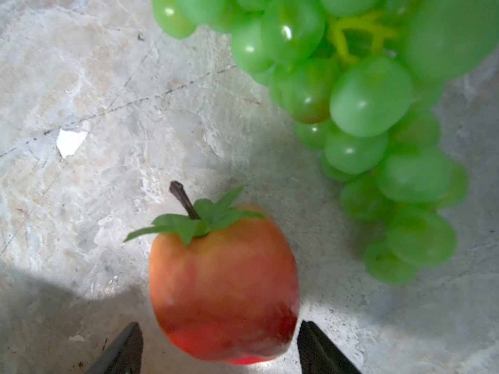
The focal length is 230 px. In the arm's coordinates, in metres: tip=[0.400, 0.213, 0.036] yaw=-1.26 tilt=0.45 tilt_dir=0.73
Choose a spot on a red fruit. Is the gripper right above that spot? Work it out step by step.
Red fruit: at (223, 285)
Going straight down, the gripper lands at: (217, 334)
Offset right in the picture ≈ 0.006 m
Offset up in the picture ≈ 0.029 m
Picture right, in the arm's axes = (cos(yaw), sin(yaw)) = (cos(-1.26), sin(-1.26)) = (0.306, -0.952)
Picture up, in the arm's axes = (-sin(yaw), cos(yaw)) = (0.952, 0.306)
Move = offset right × picture right + offset up × picture up = 0.006 × (0.306, -0.952) + 0.029 × (0.952, 0.306) = (0.029, 0.003) m
Goal = tip + move = (0.400, 0.213) + (0.029, 0.003) = (0.429, 0.216) m
Distance to move = √(0.029² + 0.003²) = 0.029 m
Lined up (within 0.02 m)? 0.029 ≥ 0.02, so no
